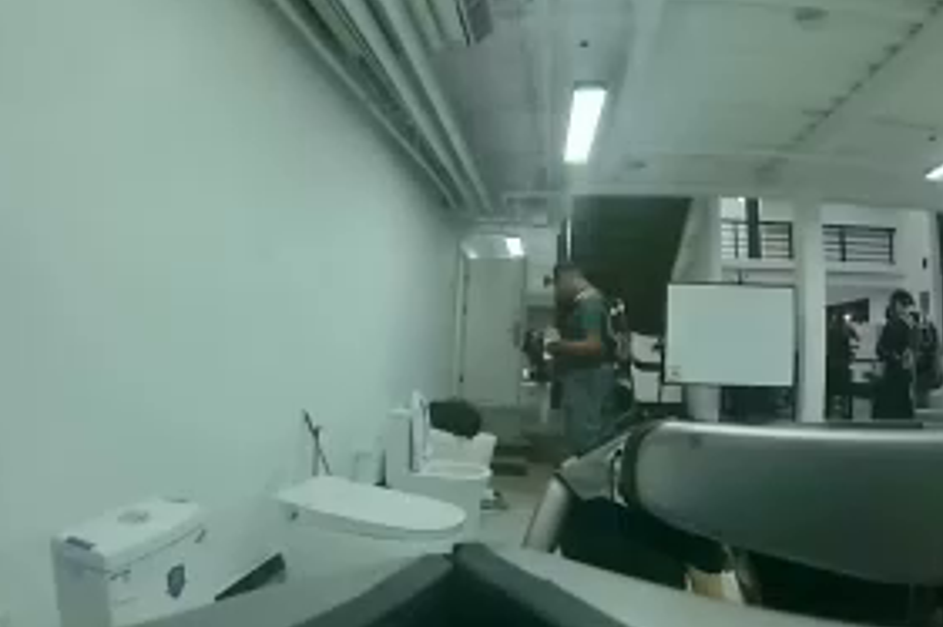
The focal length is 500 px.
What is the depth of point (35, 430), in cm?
89.1
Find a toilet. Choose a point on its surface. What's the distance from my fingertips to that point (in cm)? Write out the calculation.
Where the fingertips would meet: at (472, 546), depth: about 11.0 cm
Toilet: at (340, 528), depth: about 149.1 cm
Ahead = object depth - fingertip depth = 149.1 - 11.0 = 138.1 cm
Right of the fingertips: about -31.2 cm
Down from the fingertips: about 61.6 cm
Straight-line distance = sqrt(ahead^2 + right^2 + down^2) = sqrt(138.1^2 + (-31.2)^2 + 61.6^2) = 154.4 cm
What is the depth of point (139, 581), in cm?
76.4
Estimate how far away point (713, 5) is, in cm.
190.0
